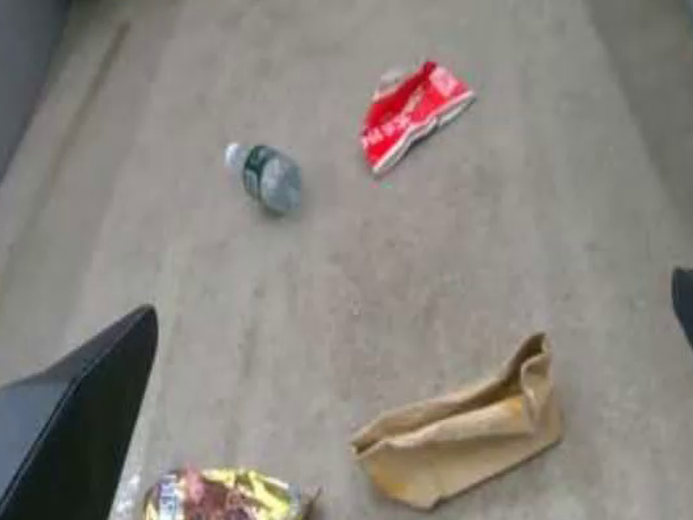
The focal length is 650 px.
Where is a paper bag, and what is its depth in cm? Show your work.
Location: (462, 424)
Opposite edges: (371, 482), (553, 385)
Size in the image = sqrt((553 - 371)**2 + (482 - 385)**2) = 206 px
True size ~ 16.8 cm
Depth = focal length * true size / size in the image = 650 * 16.8 / 206 = 53.0 cm
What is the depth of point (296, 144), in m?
0.990
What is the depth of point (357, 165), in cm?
90.6
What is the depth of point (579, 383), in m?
0.589
